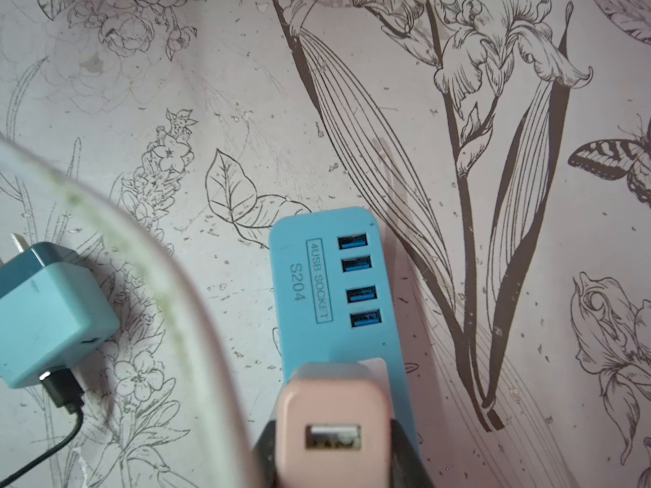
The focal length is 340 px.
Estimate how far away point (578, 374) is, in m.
0.170
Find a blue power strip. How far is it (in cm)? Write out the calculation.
Pixel: (332, 290)
Opposite edges: (280, 341), (395, 321)
Apparent size = √((395 - 280)² + (341 - 321)²) = 117 px
Actual size ≈ 4.8 cm
Distance from the camera = focal length · actual size / apparent size = 340 · 4.8 / 117 = 13.9 cm
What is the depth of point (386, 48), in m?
0.210
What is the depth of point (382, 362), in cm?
13.8
